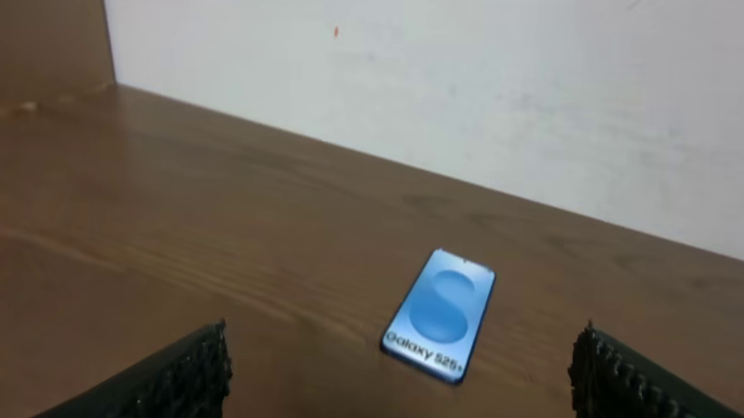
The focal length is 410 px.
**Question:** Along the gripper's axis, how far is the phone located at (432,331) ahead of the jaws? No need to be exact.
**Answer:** 0.21 meters.

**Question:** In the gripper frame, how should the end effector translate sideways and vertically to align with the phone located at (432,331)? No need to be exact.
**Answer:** Right 0.02 meters and down 0.19 meters.

